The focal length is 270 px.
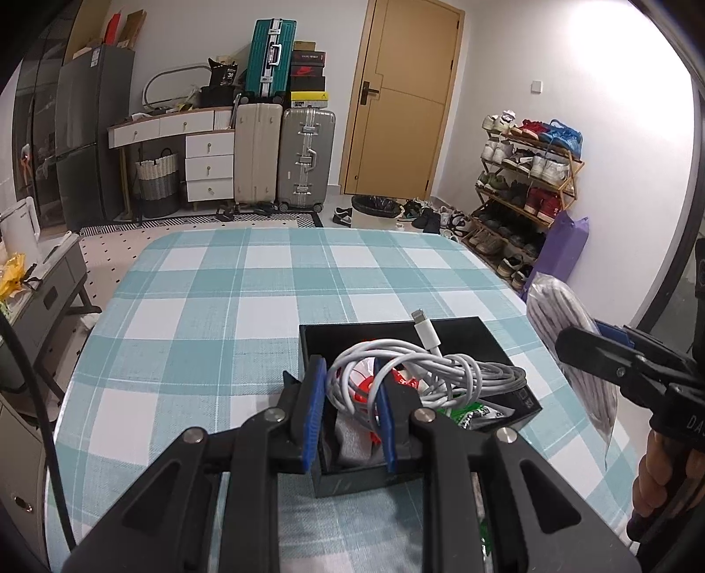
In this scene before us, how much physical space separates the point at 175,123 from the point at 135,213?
2.489 feet

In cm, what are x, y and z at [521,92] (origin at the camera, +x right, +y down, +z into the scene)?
(121.7, -143.0, 123.4)

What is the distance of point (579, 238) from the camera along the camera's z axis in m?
1.005

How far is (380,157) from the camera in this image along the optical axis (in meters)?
2.191

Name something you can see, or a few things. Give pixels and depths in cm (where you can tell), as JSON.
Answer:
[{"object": "shoe rack", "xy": [525, 184]}, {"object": "bin", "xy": [375, 211], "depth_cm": 117.5}, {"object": "green packet", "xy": [476, 415], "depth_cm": 18.5}, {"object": "coiled white charging cable", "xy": [440, 374]}, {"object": "black open box", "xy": [463, 339], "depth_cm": 25.8}, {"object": "teal checked table", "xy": [220, 308], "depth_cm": 31.1}]

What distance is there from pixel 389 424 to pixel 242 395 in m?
0.189

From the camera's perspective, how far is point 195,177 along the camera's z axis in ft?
4.870

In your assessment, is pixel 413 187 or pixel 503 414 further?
pixel 413 187

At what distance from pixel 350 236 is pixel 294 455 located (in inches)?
19.82

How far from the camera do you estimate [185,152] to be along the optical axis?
4.520ft

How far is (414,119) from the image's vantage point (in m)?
2.021

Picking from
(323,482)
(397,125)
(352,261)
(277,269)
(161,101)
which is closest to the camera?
(323,482)

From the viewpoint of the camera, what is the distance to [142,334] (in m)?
0.249

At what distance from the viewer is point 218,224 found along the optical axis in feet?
4.989

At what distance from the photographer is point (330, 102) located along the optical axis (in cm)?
179.2

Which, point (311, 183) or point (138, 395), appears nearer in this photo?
point (138, 395)

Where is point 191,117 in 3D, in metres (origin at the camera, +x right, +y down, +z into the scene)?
(-1.010, -1.115, 1.219)

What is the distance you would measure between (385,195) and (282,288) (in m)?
2.314
